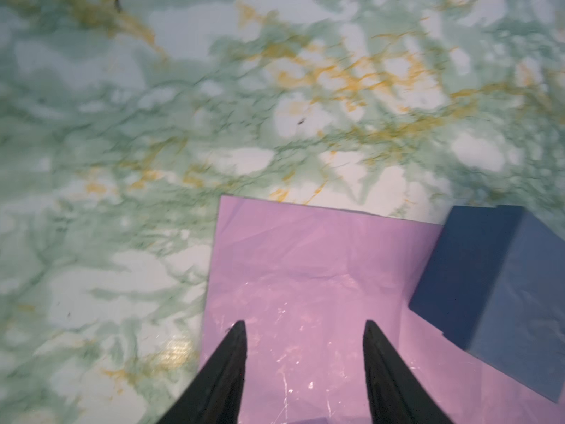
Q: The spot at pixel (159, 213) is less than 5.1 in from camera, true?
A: no
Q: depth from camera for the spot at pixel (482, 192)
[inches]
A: approximately 10.8 in
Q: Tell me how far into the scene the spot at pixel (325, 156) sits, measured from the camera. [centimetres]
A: approximately 23.5 cm
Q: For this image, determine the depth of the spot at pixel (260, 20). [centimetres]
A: approximately 21.5 cm
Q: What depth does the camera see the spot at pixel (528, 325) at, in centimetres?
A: approximately 20.2 cm
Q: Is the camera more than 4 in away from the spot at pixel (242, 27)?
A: yes
